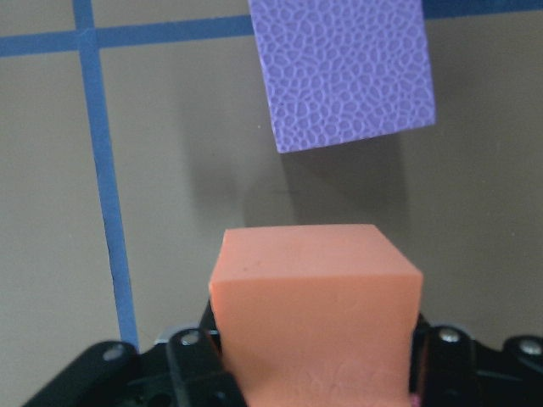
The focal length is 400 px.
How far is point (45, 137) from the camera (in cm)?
21.0
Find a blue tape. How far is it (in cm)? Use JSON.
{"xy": [89, 52], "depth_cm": 20.2}
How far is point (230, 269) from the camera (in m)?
0.121
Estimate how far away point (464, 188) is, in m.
0.212
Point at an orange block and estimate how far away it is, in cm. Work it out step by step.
Pixel: (316, 303)
Edge pixels: (215, 315), (417, 315)
Size in the image = 417 - 215 = 202 px
Physical size ≈ 5.9 cm
Distance from the camera = focal length × physical size / size in the image = 400 × 5.9 / 202 = 11.7 cm
